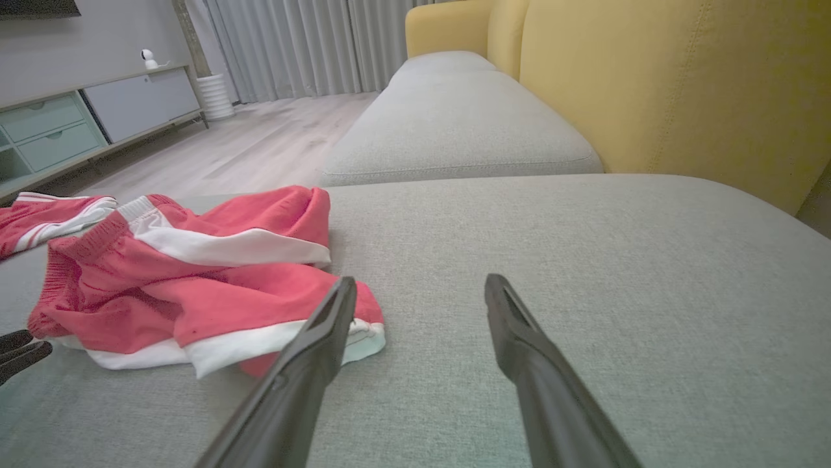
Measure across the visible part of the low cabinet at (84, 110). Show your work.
Actual span ~ 38.2 cm
Edge pixels: (75, 87), (103, 155)
Span in the image = sqrt((103 - 75)**2 + (155 - 87)**2) = 74 px
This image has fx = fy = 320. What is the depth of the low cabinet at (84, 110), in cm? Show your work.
Depth = focal length * actual span / span in the image = 320 * 38.2 / 74 = 165.2 cm
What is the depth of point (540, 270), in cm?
24.8
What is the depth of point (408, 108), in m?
0.815
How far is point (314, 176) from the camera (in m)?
1.539
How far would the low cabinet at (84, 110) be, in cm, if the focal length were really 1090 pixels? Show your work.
Depth = focal length * actual span / span in the image = 1090 * 38.2 / 74 = 562.7 cm
